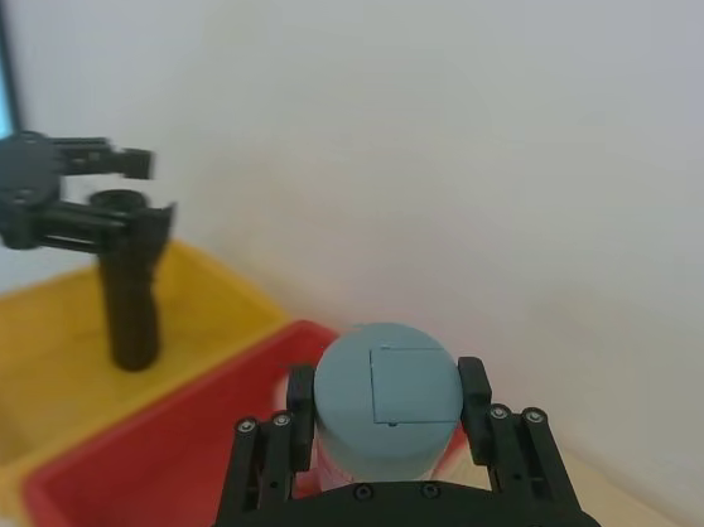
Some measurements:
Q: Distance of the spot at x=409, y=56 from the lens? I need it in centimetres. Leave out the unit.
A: 37.1
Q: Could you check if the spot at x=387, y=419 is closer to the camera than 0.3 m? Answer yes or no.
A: yes
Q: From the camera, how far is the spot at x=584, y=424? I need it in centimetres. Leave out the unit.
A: 38.0
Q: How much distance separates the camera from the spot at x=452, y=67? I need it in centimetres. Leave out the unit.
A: 35.0
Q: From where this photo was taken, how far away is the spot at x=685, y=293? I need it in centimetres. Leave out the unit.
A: 30.3
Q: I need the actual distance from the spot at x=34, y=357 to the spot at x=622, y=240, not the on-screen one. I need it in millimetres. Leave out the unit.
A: 467
